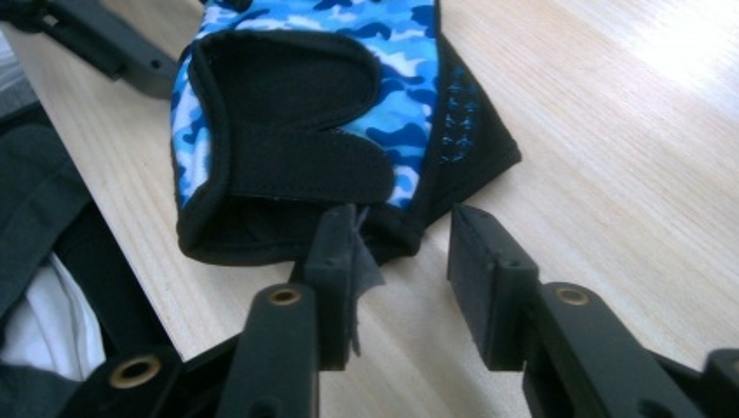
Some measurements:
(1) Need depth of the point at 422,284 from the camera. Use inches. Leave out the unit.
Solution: 4.6
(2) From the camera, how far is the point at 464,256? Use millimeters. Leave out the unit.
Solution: 86
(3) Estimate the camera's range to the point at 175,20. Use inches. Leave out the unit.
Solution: 6.7
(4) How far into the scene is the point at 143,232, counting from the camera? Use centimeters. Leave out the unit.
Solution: 13.1
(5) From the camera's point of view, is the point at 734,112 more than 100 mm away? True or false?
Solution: true
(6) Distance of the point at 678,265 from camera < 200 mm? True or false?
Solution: true
